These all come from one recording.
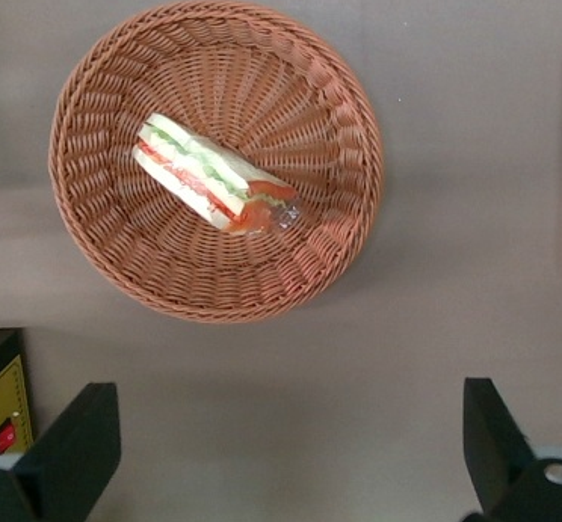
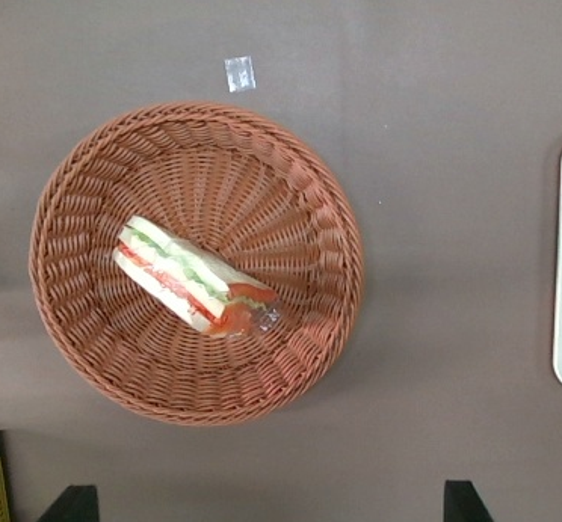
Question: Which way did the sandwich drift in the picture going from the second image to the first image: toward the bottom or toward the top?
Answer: toward the top

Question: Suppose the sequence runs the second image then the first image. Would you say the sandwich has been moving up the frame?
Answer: yes

